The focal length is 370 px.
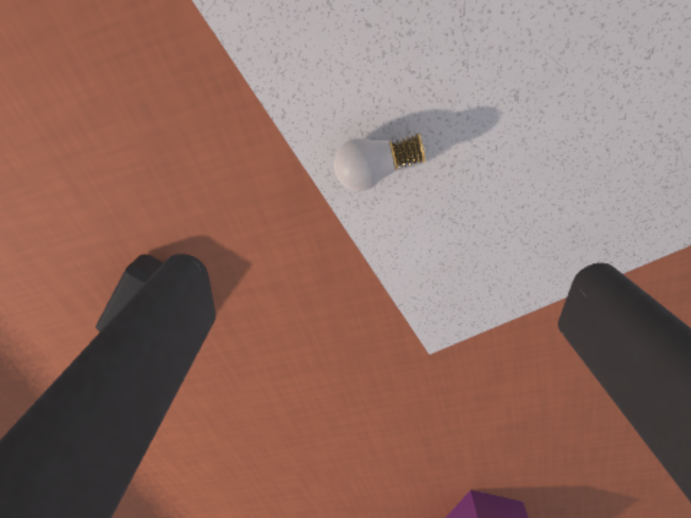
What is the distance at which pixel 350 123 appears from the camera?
15.0 cm

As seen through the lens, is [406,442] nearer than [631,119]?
No

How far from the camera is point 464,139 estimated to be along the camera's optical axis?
151 millimetres

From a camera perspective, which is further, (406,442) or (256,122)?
(406,442)

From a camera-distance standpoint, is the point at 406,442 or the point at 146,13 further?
the point at 406,442

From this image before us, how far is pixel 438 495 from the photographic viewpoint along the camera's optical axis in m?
0.275

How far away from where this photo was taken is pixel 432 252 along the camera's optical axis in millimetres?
176

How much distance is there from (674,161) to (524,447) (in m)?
0.191

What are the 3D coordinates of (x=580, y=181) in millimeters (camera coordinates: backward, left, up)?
(-158, -101, 33)

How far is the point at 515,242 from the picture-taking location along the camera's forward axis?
0.565 ft

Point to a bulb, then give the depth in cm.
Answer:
[375,159], 13.9 cm

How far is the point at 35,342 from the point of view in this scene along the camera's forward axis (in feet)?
0.700

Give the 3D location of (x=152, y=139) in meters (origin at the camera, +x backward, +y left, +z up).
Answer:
(-0.157, 0.080, 0.049)

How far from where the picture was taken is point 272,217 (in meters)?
0.171

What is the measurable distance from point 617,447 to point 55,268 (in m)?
0.351

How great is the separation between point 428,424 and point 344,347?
0.083m

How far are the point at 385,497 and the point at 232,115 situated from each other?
0.915 feet

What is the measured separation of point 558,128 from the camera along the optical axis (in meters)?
0.148
